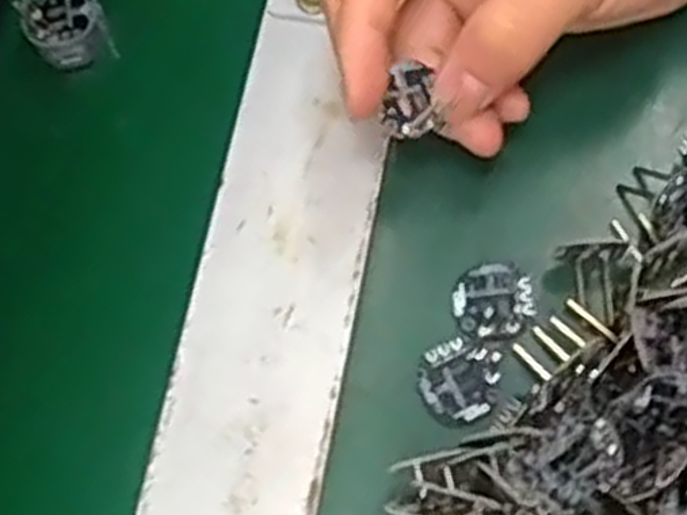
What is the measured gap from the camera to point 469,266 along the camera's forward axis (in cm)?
31.5

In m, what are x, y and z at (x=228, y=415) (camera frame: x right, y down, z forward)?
(-0.033, 0.045, 0.308)

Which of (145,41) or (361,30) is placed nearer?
(361,30)

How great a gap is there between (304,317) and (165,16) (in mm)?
122

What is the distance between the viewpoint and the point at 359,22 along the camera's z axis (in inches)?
11.13

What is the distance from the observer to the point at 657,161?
0.326m

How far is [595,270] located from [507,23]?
8.0 cm

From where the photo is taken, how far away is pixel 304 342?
313mm

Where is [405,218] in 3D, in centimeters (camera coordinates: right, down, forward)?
(1.9, -1.2, 32.2)

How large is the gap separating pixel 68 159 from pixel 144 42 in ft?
0.155

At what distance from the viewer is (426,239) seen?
319 millimetres

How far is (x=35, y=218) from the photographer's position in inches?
13.82

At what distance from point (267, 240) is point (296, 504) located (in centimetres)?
7.9

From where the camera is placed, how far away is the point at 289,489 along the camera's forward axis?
29.9 cm

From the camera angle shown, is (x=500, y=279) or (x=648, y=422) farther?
(x=500, y=279)

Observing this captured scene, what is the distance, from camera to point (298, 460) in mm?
302

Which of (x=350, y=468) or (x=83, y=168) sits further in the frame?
(x=83, y=168)

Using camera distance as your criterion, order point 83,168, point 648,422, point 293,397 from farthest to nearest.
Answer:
point 83,168
point 293,397
point 648,422

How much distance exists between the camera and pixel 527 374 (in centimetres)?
30.2

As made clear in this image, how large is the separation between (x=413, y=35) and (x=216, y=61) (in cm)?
8.2

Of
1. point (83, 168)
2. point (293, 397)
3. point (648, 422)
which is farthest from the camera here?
point (83, 168)

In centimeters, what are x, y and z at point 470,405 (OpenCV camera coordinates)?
(3.7, 4.2, 30.2)
